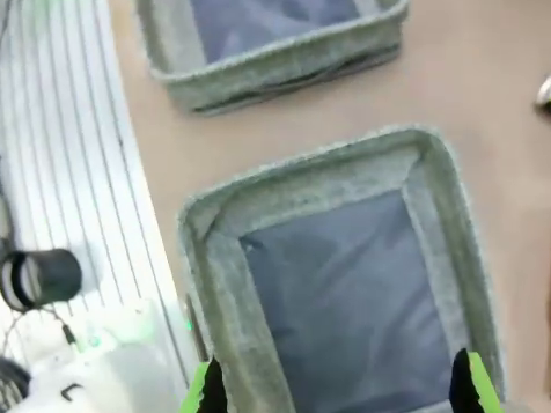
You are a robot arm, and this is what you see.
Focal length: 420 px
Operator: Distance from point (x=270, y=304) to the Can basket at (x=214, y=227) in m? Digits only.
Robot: 0.087
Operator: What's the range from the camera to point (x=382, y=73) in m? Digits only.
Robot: 0.381
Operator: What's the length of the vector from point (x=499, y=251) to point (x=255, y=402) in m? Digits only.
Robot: 0.268
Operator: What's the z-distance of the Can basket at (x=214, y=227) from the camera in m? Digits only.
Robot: 0.377
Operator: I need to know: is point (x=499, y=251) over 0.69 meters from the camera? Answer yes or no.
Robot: no
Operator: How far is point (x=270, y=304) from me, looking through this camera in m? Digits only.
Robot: 0.377
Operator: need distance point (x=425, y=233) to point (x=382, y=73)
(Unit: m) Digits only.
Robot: 0.154
